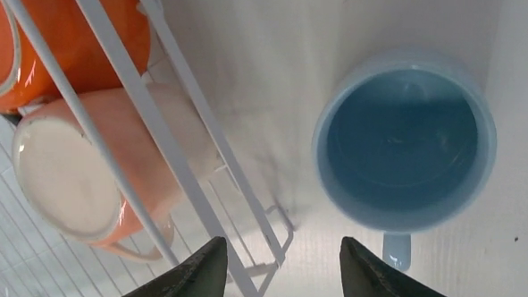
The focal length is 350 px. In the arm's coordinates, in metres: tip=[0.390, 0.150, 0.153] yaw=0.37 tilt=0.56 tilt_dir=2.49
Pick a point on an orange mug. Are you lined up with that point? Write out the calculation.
Orange mug: at (27, 83)
Where the gripper would land: (335, 157)
Offset right in the image ≈ -0.141 m
Offset up in the image ≈ 0.057 m
Image right, in the arm's axes = (cos(yaw), sin(yaw)) = (cos(0.37), sin(0.37)) = (0.932, 0.362)
Image up, in the arm's axes = (-sin(yaw), cos(yaw)) = (-0.362, 0.932)
Move = offset right × image right + offset up × image up = -0.141 × (0.932, 0.362) + 0.057 × (-0.362, 0.932) = (-0.152, 0.002) m
New position = tip + move = (0.390, 0.150) + (-0.152, 0.002) = (0.238, 0.152) m
Distance to move = √((-0.152)² + 0.002²) = 0.152 m
Lined up (within 0.02 m)? 0.152 ≥ 0.02, so no
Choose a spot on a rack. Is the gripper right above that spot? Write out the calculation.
Rack: at (56, 277)
Where the gripper would land: (335, 157)
Offset right in the image ≈ -0.347 m
Offset up in the image ≈ -0.199 m
Image right, in the arm's axes = (cos(yaw), sin(yaw)) = (cos(0.37), sin(0.37)) = (0.932, 0.362)
Image up, in the arm's axes = (-sin(yaw), cos(yaw)) = (-0.362, 0.932)
Move = offset right × image right + offset up × image up = -0.347 × (0.932, 0.362) + (-0.199) × (-0.362, 0.932) = (-0.251, -0.311) m
New position = tip + move = (0.390, 0.150) + (-0.251, -0.311) = (0.139, -0.161) m
Distance to move = √((-0.251)² + (-0.311)²) = 0.400 m
Lined up (within 0.02 m)? 0.400 ≥ 0.02, so no
